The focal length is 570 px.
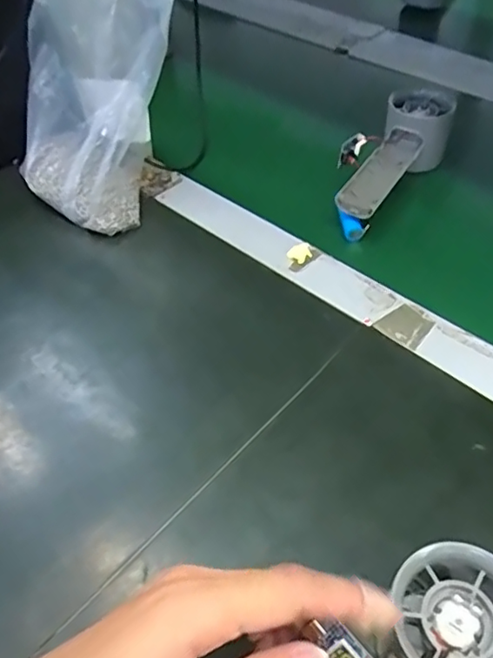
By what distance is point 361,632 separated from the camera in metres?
0.209

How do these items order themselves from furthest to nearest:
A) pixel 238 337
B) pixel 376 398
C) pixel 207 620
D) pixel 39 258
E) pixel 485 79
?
1. pixel 485 79
2. pixel 39 258
3. pixel 238 337
4. pixel 376 398
5. pixel 207 620

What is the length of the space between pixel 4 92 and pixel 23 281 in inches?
6.29

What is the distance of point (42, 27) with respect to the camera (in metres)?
0.428

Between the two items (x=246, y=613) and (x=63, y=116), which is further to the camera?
(x=63, y=116)

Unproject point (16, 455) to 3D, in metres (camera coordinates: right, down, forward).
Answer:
(-0.135, 0.074, 0.340)

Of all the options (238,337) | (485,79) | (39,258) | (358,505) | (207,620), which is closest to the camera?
(207,620)

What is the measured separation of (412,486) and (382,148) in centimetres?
30.1

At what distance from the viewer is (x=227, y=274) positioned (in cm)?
44.0

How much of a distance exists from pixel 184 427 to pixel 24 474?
0.094 metres

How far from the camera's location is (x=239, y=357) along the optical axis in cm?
38.9

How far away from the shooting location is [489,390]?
35.6 cm

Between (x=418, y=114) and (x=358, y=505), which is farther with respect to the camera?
(x=418, y=114)

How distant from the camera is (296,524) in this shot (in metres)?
0.306

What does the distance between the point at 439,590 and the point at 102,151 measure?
1.237 feet

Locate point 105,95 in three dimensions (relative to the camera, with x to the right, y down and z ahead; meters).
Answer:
(-0.108, -0.178, 0.441)

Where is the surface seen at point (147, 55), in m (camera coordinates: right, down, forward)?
(-0.069, -0.192, 0.403)

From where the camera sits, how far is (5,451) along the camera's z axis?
34.0 centimetres

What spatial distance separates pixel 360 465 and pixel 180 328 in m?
0.157

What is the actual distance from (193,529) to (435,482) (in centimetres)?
13.8

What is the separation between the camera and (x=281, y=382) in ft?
1.221

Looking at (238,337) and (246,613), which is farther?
(238,337)

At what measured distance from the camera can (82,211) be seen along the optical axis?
46.0 centimetres
